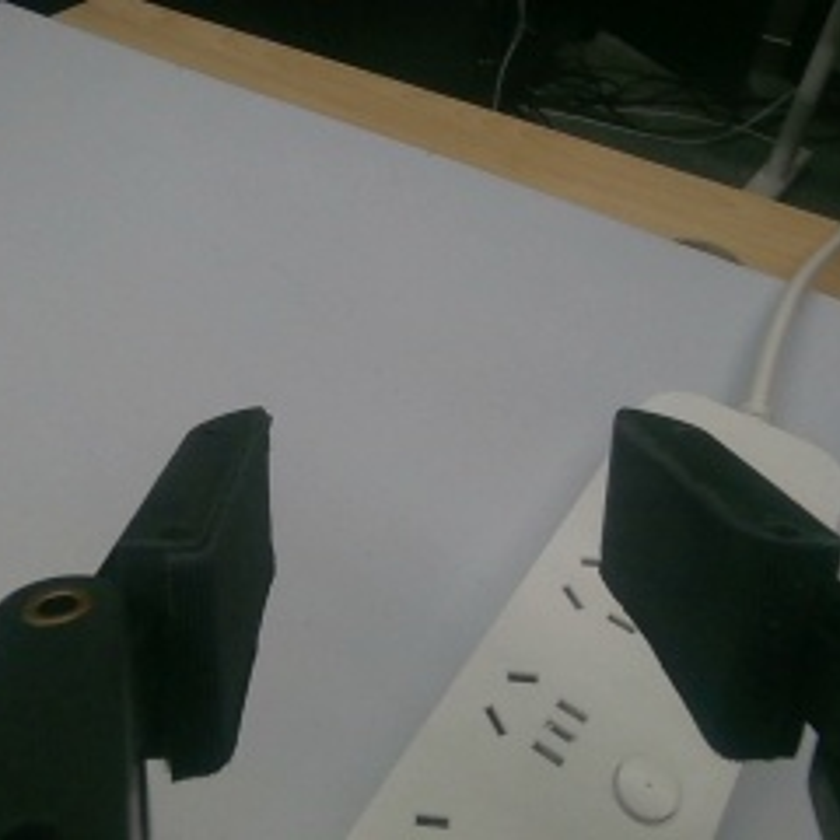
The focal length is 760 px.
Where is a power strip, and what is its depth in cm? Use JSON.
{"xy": [561, 750], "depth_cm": 18.1}
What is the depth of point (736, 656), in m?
0.07
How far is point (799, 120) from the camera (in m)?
1.56
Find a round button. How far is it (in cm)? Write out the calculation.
Position in the image: (649, 789)
Endpoints: (613, 780), (676, 801)
Size in the image = sqrt((676 - 613)^2 + (801 - 780)^2) = 66 px
Real size ≈ 1.5 cm
Depth = focal length * real size / size in the image = 760 * 1.5 / 66 = 17.3 cm
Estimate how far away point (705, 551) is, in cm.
7.8
